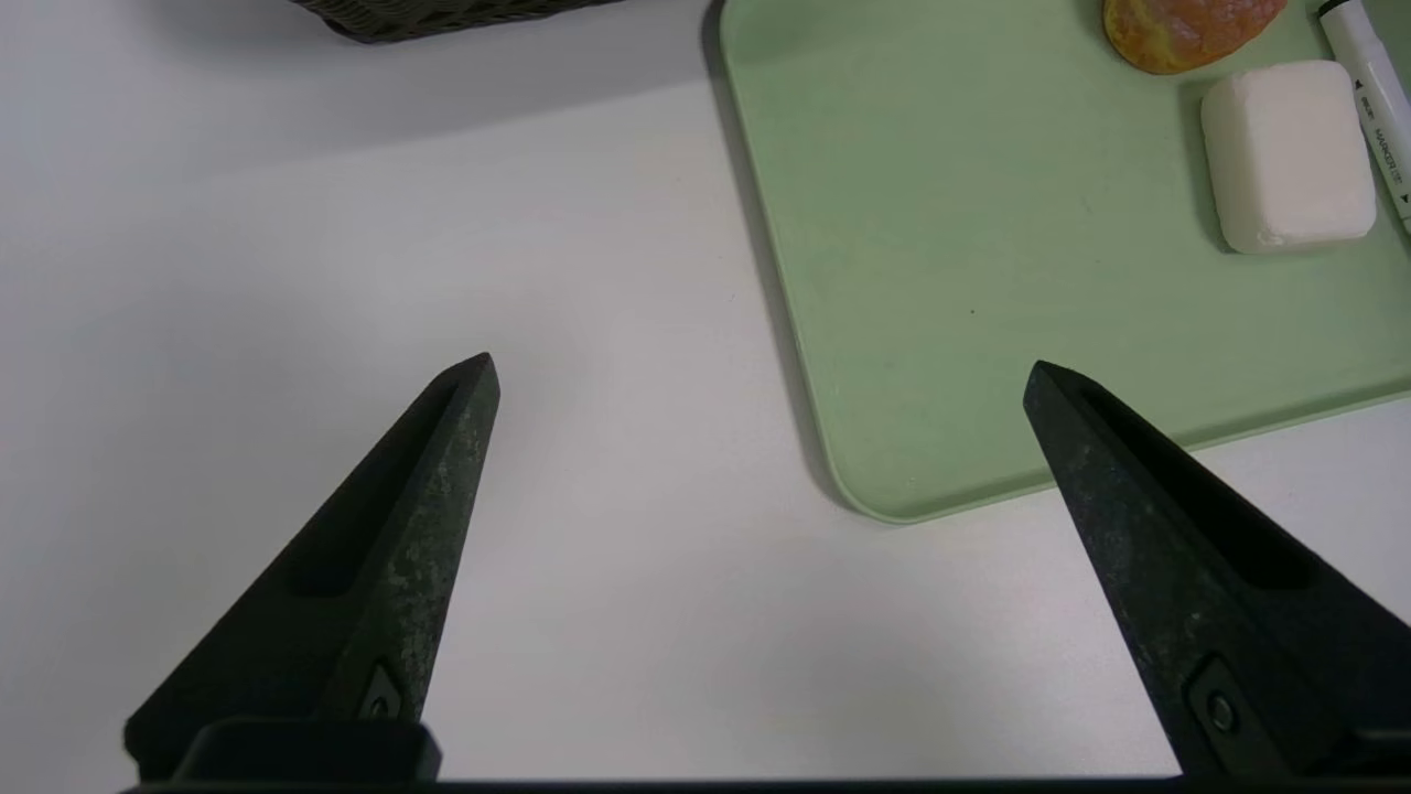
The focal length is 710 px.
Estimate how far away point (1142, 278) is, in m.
0.341
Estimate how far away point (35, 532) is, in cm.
29.9
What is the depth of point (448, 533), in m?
0.099
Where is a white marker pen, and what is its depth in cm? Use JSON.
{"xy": [1359, 51], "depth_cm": 34.7}
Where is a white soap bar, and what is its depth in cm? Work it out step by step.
Location: (1285, 150)
Edge pixels: (1270, 67), (1305, 247)
Size in the image = sqrt((1305 - 1270)^2 + (247 - 67)^2) = 183 px
Actual size: about 8.5 cm
Depth = focal length * actual size / size in the image = 710 * 8.5 / 183 = 33.0 cm
